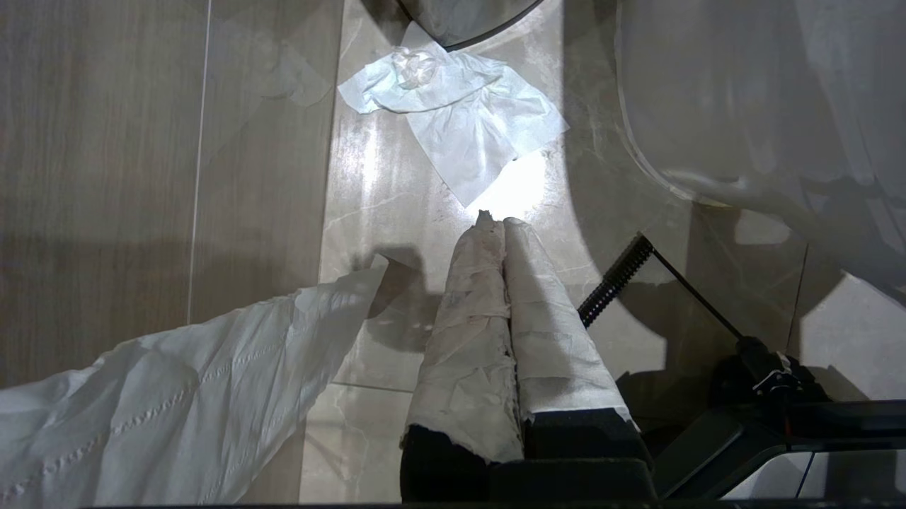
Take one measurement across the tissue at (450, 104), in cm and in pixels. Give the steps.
Physical size: about 19.9 cm
Endpoints: (392, 53), (514, 159)
Apparent size = sqrt((514 - 392)^2 + (159 - 53)^2) = 162 px
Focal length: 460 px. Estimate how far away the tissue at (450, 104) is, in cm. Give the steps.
Distance = focal length * physical size / apparent size = 460 * 19.9 / 162 = 56.5 cm
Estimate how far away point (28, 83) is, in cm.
18.9
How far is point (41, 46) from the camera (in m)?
0.191
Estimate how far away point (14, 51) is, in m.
0.182
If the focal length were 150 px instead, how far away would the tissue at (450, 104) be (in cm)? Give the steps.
Distance = focal length * physical size / apparent size = 150 * 19.9 / 162 = 18.4 cm
